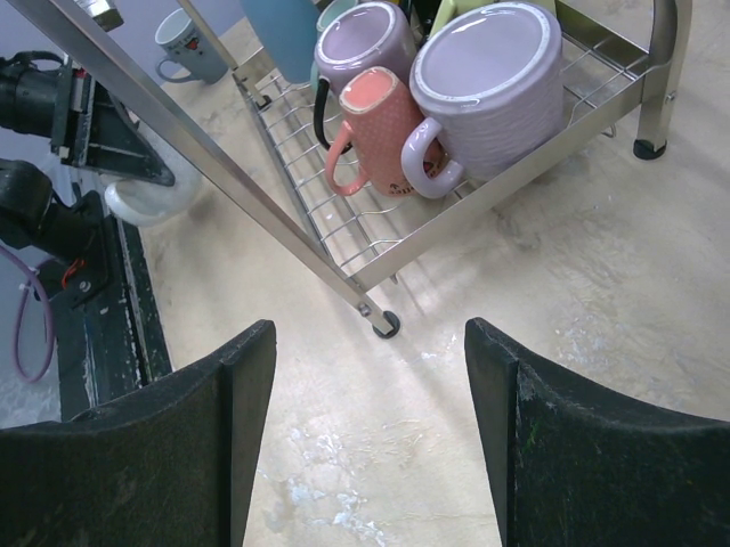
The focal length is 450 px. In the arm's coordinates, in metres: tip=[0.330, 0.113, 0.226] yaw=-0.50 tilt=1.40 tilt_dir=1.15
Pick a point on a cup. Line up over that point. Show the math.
Cup: at (485, 76)
Where the gripper would land: (490, 428)
Error right in the picture ≈ 0.047 m
Error up in the picture ≈ 0.195 m
Picture right, in the arm's axes = (cos(yaw), sin(yaw)) = (cos(-0.50), sin(-0.50)) = (0.878, -0.479)
Picture up, in the arm's axes = (-sin(yaw), cos(yaw)) = (0.479, 0.878)
Move = error right × picture right + error up × picture up = 0.047 × (0.878, -0.479) + 0.195 × (0.479, 0.878) = (0.135, 0.149) m
Goal = tip + move = (0.330, 0.113) + (0.135, 0.149) = (0.465, 0.262) m
Length of the move = √(0.135² + 0.149²) = 0.201 m
Already lined up (within 0.02 m)? 0.201 ≥ 0.02, so no
